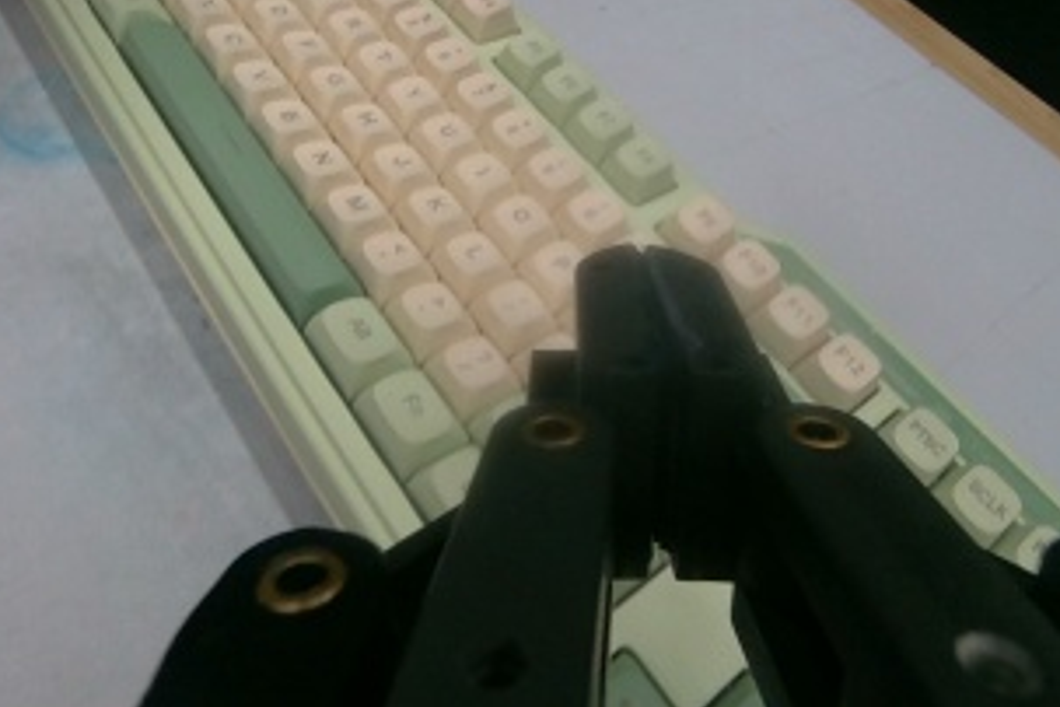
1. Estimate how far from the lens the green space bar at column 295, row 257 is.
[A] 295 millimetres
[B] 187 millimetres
[B]
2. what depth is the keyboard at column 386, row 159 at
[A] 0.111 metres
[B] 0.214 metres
[B]
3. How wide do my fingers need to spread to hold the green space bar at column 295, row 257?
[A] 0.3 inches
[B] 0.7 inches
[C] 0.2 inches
[B]
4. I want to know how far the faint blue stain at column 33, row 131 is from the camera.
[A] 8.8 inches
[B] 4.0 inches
[A]
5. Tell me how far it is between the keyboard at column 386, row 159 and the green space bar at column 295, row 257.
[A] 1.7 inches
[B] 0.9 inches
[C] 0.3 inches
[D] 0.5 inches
[A]
